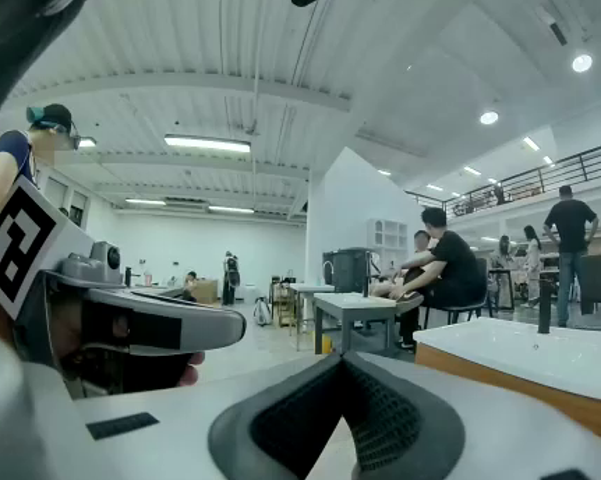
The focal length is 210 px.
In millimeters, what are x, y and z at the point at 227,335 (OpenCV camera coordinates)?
(-50, 63, 133)

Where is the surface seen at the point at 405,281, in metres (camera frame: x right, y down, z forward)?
(0.884, 0.354, 1.626)

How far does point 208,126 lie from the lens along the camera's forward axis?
274.1 cm

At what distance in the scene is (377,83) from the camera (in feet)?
5.42

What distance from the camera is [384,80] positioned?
1599 millimetres

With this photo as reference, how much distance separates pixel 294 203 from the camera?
5281 millimetres

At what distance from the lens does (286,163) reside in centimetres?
375.6

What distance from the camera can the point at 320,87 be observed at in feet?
6.55

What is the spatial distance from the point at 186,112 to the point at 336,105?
1.92 metres

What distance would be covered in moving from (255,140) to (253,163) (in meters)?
0.55

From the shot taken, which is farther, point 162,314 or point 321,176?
point 321,176

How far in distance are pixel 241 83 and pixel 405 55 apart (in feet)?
5.07

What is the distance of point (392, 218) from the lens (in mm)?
4406

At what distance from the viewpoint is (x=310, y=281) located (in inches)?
131.78

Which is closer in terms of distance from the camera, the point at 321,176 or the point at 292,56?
the point at 292,56

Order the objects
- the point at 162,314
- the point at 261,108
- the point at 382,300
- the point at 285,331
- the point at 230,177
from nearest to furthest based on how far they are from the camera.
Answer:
the point at 162,314 → the point at 382,300 → the point at 261,108 → the point at 285,331 → the point at 230,177

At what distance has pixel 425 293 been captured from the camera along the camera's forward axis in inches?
54.75

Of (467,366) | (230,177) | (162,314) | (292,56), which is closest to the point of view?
(162,314)

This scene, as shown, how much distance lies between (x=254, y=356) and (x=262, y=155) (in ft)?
9.93

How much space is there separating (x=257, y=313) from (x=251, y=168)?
255.6 centimetres

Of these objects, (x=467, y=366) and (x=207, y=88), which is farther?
(x=207, y=88)

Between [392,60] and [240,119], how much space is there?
198.6 centimetres

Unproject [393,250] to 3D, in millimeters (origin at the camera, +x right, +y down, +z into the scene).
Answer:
(1999, 220, 4221)
